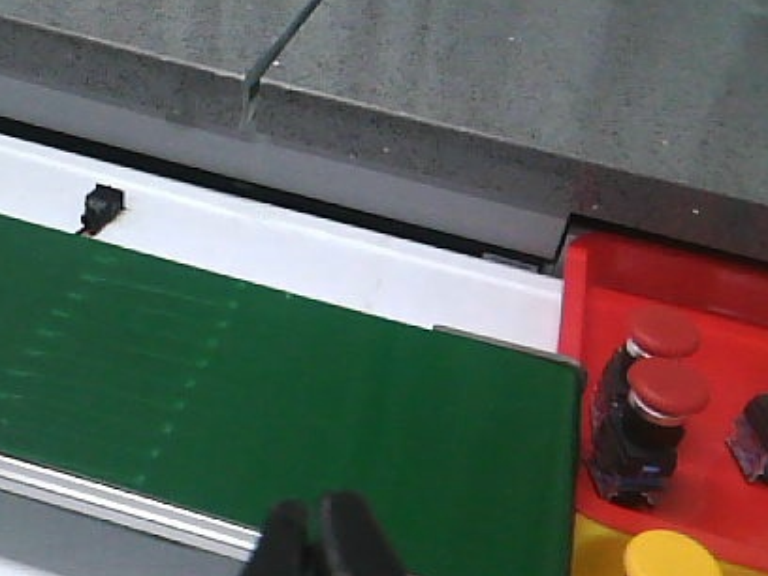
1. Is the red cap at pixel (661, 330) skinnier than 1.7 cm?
no
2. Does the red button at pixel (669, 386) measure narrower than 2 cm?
no
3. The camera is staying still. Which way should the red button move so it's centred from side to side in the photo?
left
